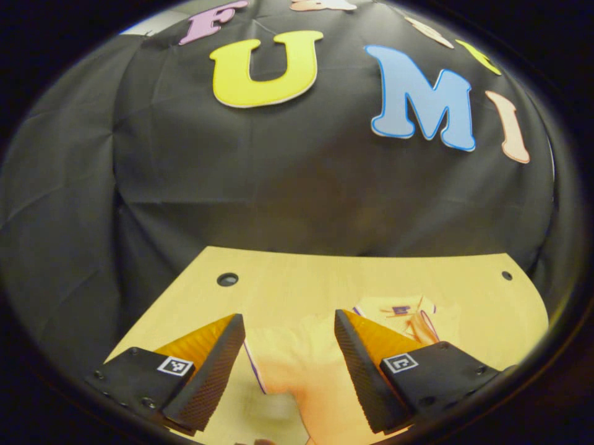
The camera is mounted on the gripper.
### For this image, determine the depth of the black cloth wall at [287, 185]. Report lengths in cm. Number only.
47.1

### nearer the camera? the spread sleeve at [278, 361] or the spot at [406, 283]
spread sleeve at [278, 361]

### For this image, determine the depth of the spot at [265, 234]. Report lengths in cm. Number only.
52.4

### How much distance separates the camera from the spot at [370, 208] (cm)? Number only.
47.4

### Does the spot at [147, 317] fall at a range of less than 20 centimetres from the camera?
no

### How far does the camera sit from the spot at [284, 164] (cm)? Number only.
45.3

